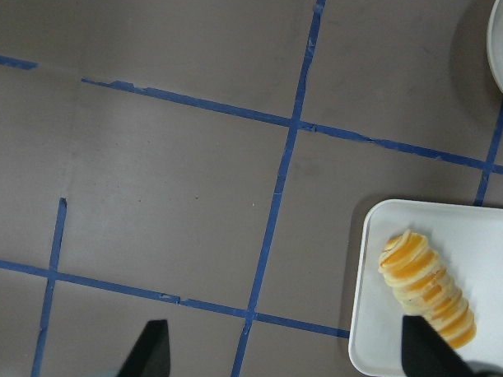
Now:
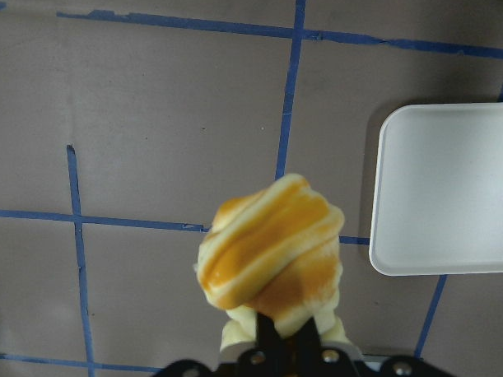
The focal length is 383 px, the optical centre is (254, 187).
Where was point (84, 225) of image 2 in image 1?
[57, 283]
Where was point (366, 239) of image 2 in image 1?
[346, 331]
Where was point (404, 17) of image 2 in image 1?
[389, 122]
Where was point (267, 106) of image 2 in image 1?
[260, 184]
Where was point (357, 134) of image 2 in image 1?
[343, 221]
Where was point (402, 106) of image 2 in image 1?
[387, 199]
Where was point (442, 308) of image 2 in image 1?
out of view
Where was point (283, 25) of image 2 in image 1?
[282, 115]
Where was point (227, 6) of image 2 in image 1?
[235, 93]
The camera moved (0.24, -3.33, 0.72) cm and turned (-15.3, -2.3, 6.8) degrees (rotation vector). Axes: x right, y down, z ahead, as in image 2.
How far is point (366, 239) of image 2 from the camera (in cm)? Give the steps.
Same point in image 1: (346, 331)
Lens distortion: small
With the camera's turn undone = (346, 331) rotated by (15.3, 2.3, -6.8) degrees = (367, 212)
Disparity in y = 212 - 239 = -27 px
Pixels from centre = 212 - 187 = 25 px
Depth = (focal length * move down - pixels from centre * move ahead) / disparity = (383 * (-3.33) - 25 * 0.72) / (-27) = (-1275.39 - 18) / (-27) = -1293.39 / (-27) = 47.9 cm
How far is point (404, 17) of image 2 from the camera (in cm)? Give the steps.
Same point in image 1: (389, 122)
Lens distortion: small
With the camera's turn undone = (389, 122) rotated by (15.3, 2.3, -6.8) degrees = (404, -12)
Disparity in y = -12 - 17 = -29 px
Pixels from centre = -12 - 187 = -199 px
Depth = (focal length * move down - pixels from centre * move ahead) / disparity = (383 * (-3.33) - (-199) * 0.72) / (-29) = (-1275.39 - (-143.28)) / (-29) = -1132.11 / (-29) = 39.0 cm
